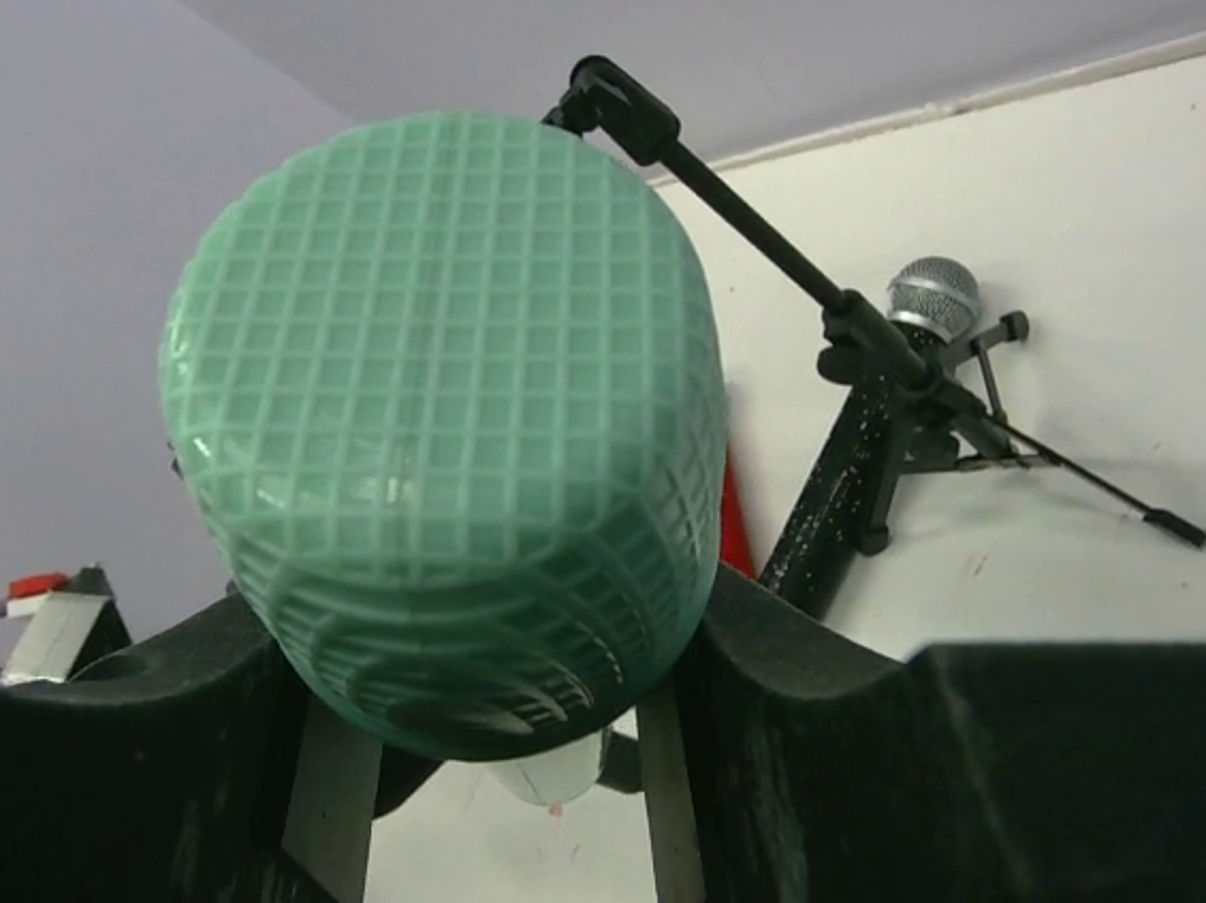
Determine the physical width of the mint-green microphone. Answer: I'd estimate 4.3 cm.
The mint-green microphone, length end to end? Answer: Somewhere around 6.1 cm.
